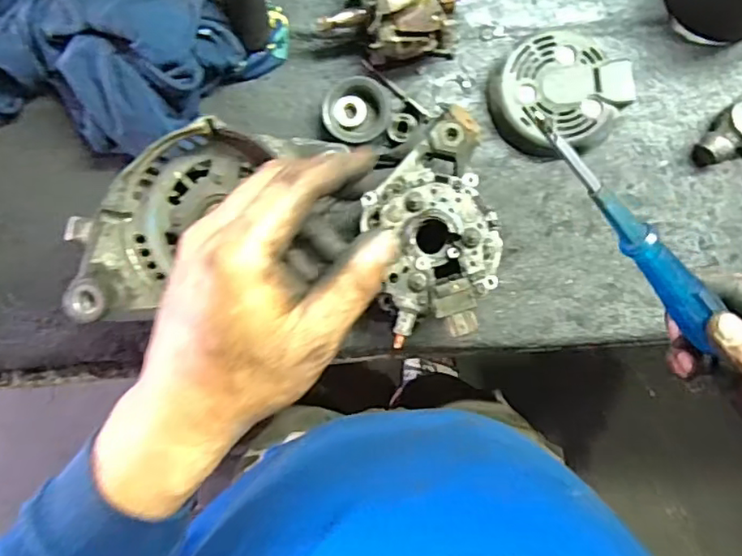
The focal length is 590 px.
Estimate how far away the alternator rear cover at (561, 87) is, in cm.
52.9
